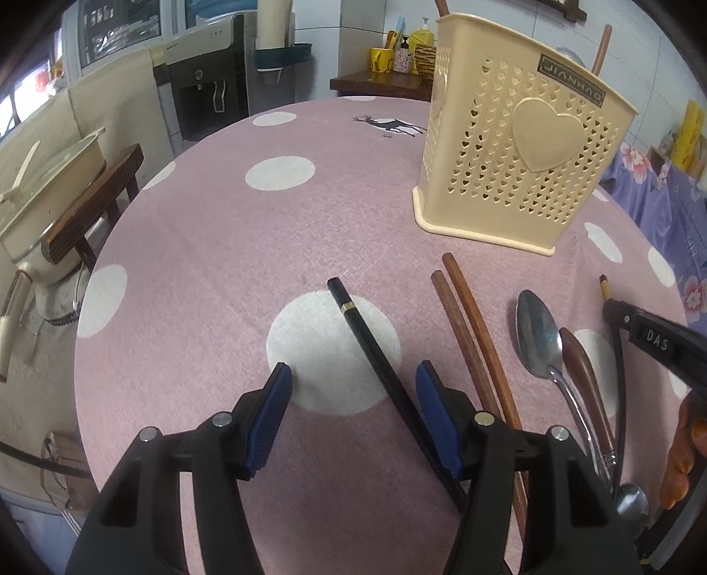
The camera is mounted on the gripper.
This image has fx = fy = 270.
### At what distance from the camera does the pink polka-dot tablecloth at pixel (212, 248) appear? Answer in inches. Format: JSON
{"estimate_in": 6.8}

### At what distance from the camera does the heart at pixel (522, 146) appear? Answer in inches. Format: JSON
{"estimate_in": 4.8}

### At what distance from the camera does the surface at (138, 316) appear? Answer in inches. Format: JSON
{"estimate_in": 5.4}

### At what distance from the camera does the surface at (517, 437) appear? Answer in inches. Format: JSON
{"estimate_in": 2.4}

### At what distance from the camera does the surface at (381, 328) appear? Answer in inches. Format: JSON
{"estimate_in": 5.7}

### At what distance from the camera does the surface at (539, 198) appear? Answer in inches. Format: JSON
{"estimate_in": 5.9}

